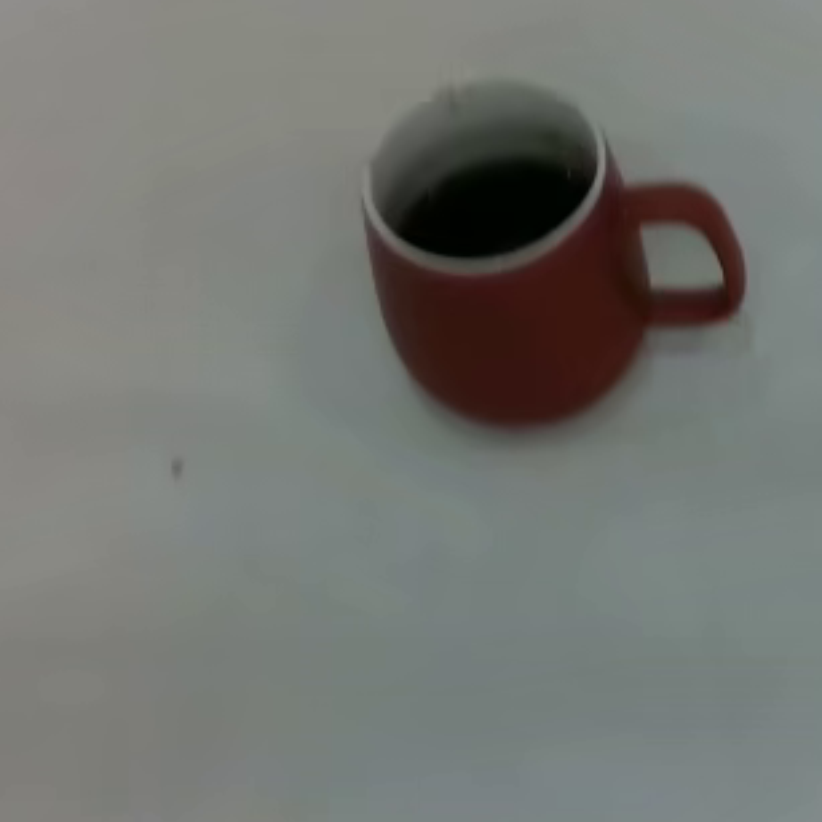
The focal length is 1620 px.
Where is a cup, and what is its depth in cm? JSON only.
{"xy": [504, 306], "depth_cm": 52.7}
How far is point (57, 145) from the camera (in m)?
0.661
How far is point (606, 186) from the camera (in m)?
0.530
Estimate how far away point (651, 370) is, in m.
0.590
